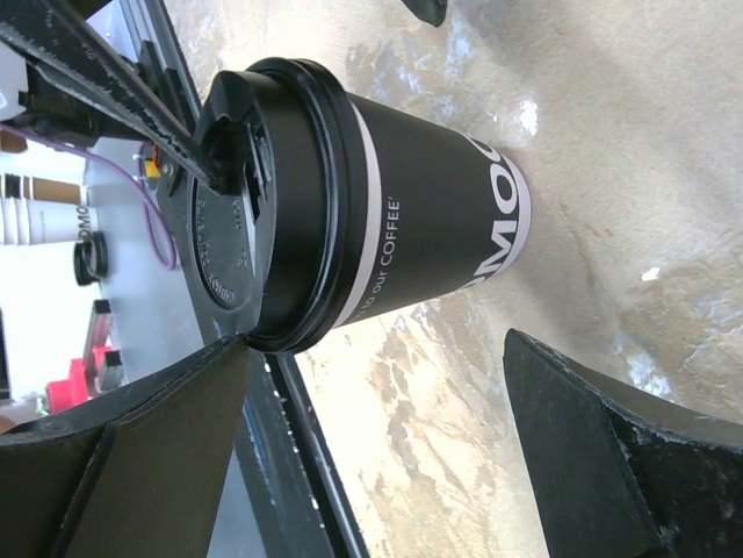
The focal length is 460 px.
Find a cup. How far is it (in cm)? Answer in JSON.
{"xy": [365, 209], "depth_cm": 11.8}
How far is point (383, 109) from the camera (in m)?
0.142
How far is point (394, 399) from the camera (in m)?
0.272
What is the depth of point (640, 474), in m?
0.072
